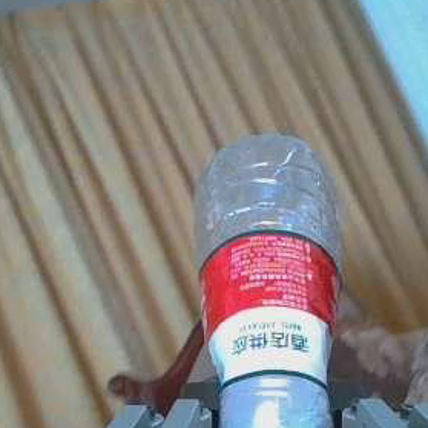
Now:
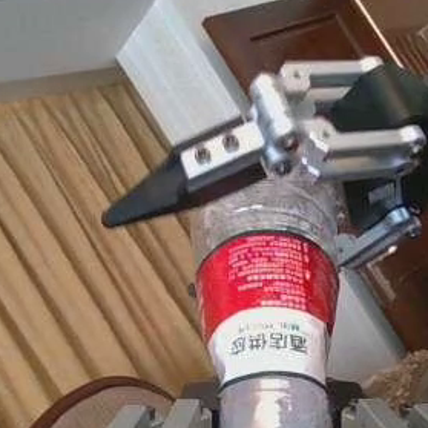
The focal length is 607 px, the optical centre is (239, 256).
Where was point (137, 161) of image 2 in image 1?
[333, 53]
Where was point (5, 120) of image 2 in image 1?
[209, 2]
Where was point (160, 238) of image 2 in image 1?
[349, 135]
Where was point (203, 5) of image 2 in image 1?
out of view
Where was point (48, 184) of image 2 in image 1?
[245, 70]
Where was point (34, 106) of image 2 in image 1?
out of view
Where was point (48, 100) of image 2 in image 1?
out of view
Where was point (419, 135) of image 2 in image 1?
out of view
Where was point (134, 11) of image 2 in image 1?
out of view
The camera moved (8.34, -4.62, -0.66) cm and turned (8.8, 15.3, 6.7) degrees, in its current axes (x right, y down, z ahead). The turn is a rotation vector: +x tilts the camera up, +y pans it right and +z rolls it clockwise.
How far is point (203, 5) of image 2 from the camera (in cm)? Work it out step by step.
Same point in image 1: out of view, so can't triangulate
Depth by eye ≈ 250.1 cm
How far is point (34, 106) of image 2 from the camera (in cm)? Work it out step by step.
Same point in image 1: out of view, so can't triangulate
Depth by eye ≈ 283.4 cm
